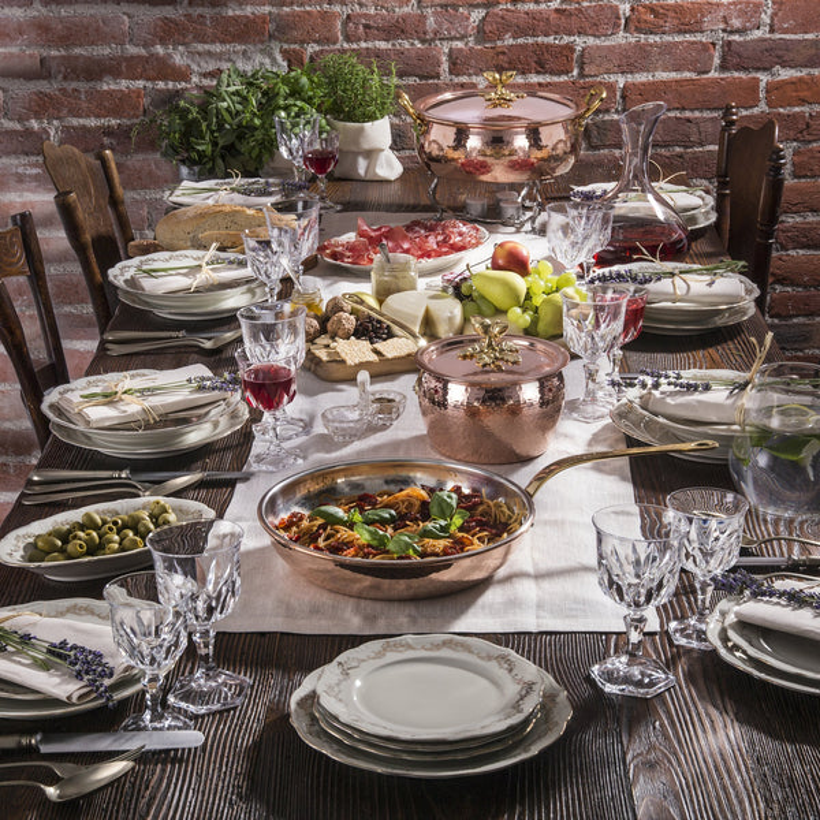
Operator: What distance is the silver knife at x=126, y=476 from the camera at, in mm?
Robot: Looks like 1829 mm.
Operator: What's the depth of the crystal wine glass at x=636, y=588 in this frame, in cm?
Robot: 147.4 cm.
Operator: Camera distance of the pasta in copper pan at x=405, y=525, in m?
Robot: Its depth is about 1.655 m.
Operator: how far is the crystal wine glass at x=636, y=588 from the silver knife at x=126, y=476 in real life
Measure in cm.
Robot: ~61.0 cm
